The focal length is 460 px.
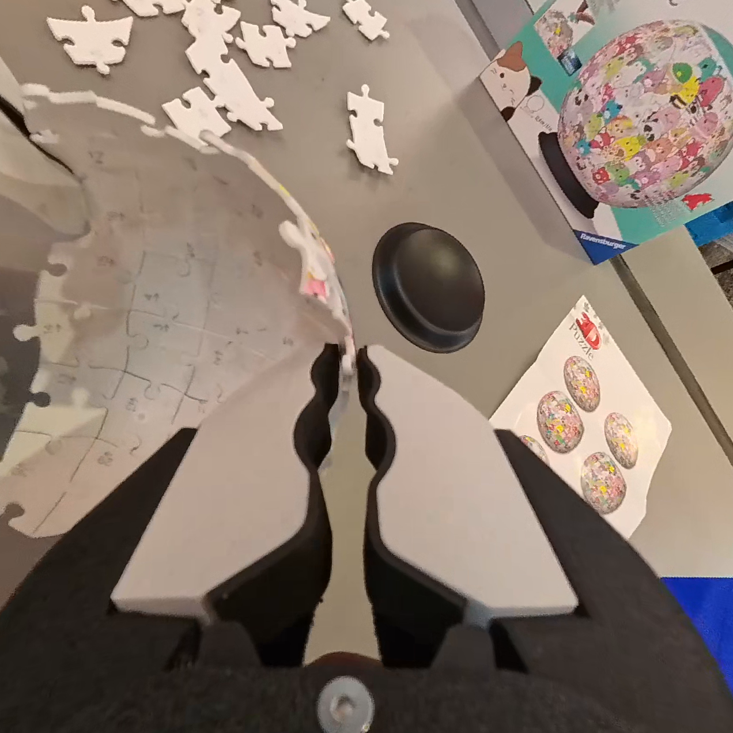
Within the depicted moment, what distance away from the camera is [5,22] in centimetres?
21.6

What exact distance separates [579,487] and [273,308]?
27.7 cm

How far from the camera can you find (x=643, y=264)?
0.47 metres

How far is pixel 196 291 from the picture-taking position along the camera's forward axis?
0.17 meters

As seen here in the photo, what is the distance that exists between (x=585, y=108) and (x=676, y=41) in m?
0.06

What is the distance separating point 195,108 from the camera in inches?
10.02

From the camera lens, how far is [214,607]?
0.06m

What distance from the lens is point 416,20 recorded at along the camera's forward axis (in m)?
0.38

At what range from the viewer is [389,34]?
355mm

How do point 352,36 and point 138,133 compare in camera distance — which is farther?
point 352,36

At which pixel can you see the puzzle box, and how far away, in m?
[731, 31], 0.301 m

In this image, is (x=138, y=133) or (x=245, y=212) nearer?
(x=138, y=133)

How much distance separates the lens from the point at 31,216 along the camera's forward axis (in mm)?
116

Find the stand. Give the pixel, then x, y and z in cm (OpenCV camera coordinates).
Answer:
[427, 287], at (3.7, -4.8, 29.5)

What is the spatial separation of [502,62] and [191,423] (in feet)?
1.25

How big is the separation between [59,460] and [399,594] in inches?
6.20

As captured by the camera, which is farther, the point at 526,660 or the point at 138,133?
the point at 138,133

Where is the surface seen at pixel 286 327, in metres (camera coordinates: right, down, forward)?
(-0.029, -0.013, 0.166)

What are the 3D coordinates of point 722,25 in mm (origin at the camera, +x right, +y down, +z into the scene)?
(216, -206, 302)
